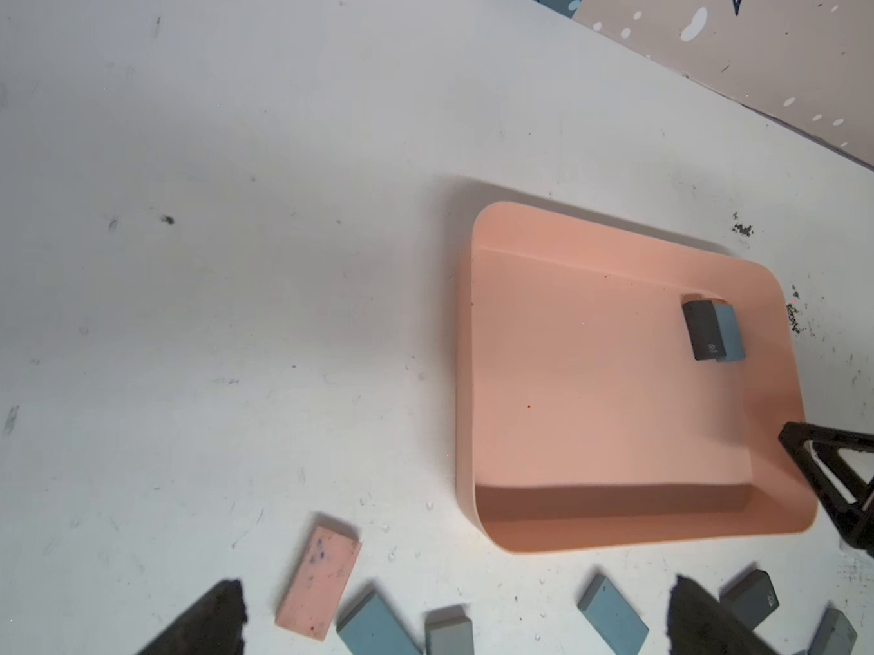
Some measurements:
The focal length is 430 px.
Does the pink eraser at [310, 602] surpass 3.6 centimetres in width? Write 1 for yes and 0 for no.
0
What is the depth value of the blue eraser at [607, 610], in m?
0.266 metres
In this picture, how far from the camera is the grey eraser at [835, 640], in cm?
33.2 centimetres
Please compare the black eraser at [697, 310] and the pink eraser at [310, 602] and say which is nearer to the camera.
the pink eraser
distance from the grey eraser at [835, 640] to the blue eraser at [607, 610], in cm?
21.8 centimetres
